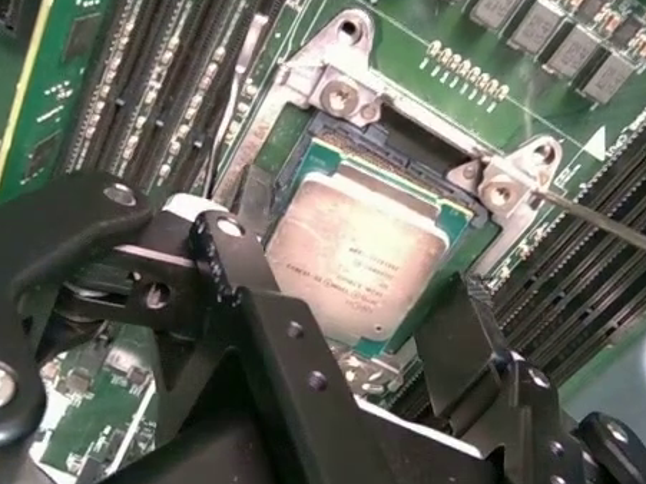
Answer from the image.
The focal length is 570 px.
Quick one: the surface at column 85, row 267 nearer the lens than the surface at column 245, row 108? (Y/N)
Y
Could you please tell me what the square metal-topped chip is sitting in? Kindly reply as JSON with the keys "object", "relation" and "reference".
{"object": "square metal-topped chip", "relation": "in", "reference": "socket"}
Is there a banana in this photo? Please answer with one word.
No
The cpu seen at column 363, row 244 — depth (cm)?
Approx. 14.4 centimeters
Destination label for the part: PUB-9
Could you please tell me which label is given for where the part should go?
The part should go to the place labelled PUB-9.
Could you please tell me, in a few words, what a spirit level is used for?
Checking whether a surface is level.
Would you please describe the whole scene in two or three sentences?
A close-up view shows a green circuit board with a processor in a socket surrounded by a metal frame. Long dark slots run along both sides of the socket. Black jointed gripper parts reach in from the bottom of the picture.
